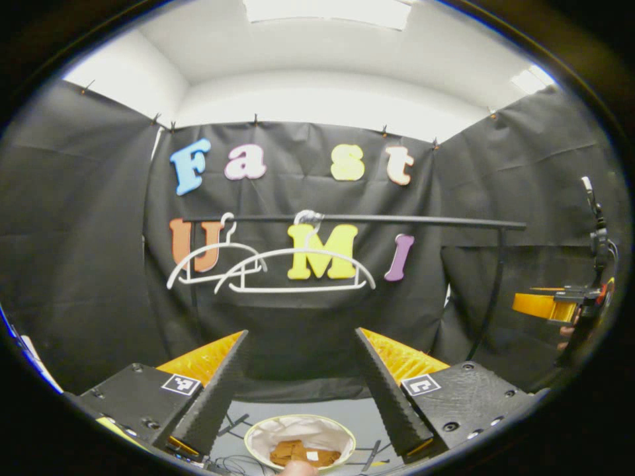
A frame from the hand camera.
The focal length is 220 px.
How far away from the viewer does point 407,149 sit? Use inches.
38.2

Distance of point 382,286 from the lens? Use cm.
89.9

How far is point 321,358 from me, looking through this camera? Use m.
0.842

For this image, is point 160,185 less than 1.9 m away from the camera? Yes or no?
yes

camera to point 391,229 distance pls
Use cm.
93.8

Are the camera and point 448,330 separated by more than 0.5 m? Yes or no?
yes

